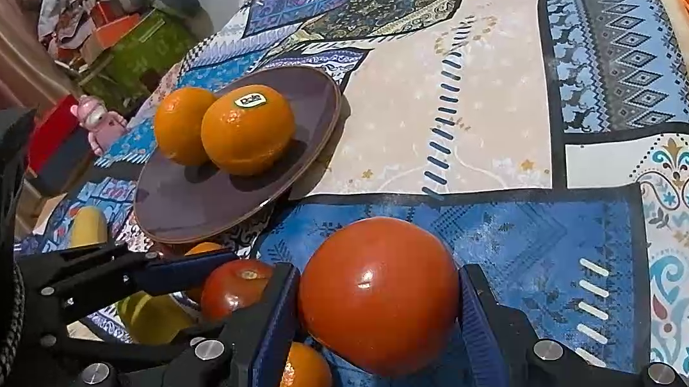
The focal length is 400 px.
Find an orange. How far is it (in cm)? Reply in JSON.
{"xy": [249, 126], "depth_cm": 24.7}
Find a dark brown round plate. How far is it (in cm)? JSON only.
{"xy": [181, 203], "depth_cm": 28.6}
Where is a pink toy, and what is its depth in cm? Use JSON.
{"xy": [103, 126], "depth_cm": 93.2}
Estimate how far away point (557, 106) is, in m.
0.202
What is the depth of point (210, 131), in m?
0.253
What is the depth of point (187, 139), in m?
0.279
